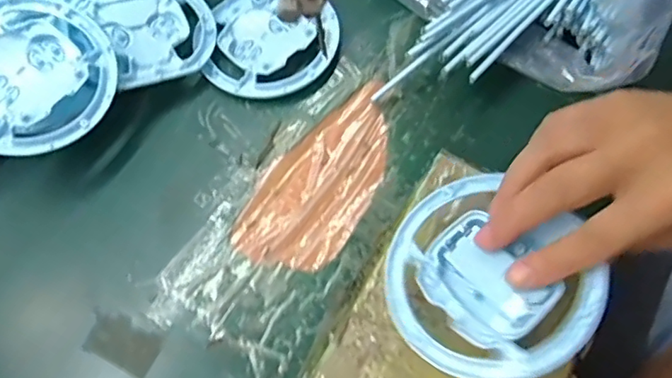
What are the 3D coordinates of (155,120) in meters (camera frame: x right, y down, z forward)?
(-0.132, -0.050, 0.405)

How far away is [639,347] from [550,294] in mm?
232

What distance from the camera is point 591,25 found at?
36.3 cm

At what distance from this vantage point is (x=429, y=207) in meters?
0.30

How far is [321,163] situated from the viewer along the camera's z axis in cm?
37.4

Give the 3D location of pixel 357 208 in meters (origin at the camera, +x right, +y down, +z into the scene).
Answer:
(0.014, 0.013, 0.357)

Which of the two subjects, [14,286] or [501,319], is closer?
[501,319]

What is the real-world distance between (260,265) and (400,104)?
0.485ft

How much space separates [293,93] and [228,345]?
174 mm

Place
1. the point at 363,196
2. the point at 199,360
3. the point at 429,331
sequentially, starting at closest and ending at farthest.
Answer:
the point at 429,331 < the point at 199,360 < the point at 363,196

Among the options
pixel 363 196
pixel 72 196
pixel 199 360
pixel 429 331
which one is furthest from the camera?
pixel 72 196

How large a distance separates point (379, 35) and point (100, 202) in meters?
0.23

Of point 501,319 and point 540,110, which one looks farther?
point 540,110

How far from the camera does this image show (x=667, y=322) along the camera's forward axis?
423 mm

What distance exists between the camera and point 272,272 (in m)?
0.34

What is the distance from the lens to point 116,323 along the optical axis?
0.34 metres

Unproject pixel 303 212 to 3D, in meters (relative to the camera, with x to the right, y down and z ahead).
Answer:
(-0.021, 0.015, 0.359)

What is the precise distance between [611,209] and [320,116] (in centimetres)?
20.7

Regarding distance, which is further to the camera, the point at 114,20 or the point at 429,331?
the point at 114,20

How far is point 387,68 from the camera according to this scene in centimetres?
39.9

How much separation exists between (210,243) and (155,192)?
0.198 ft

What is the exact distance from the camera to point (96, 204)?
1.286ft

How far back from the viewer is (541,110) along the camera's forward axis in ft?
1.23
